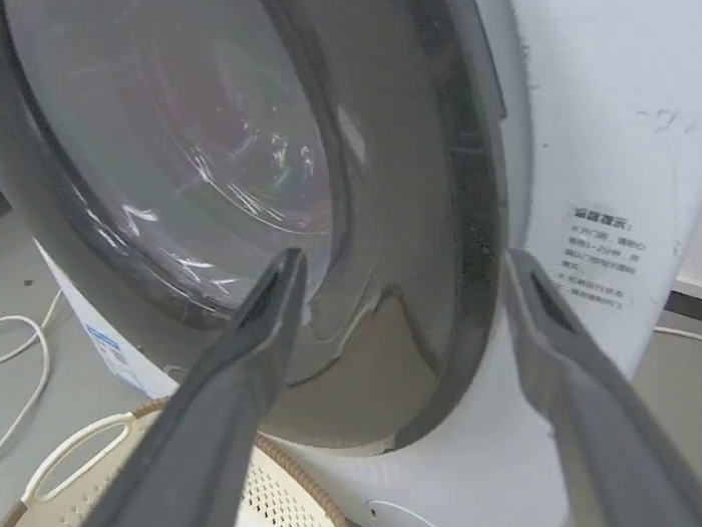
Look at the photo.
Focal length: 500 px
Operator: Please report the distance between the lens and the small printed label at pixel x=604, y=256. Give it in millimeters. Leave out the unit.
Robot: 200
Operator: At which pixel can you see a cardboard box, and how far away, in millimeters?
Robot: not in view
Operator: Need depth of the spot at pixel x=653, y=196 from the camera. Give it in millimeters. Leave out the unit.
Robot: 174
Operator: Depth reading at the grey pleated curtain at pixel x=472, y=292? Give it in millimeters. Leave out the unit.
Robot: not in frame
